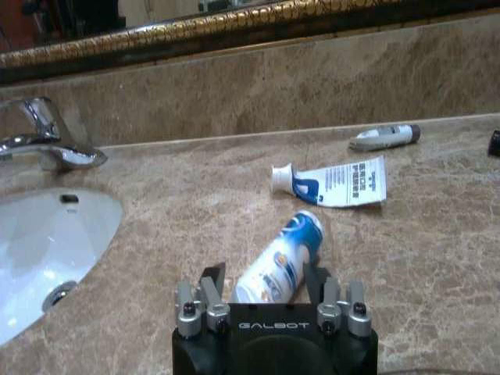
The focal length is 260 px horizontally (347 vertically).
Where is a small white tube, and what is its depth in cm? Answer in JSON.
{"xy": [385, 138], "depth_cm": 39.9}
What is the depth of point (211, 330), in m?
0.115
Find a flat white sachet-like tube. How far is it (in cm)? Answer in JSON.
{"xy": [332, 183], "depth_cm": 34.1}
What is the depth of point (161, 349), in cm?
21.8
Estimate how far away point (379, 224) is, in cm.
29.2
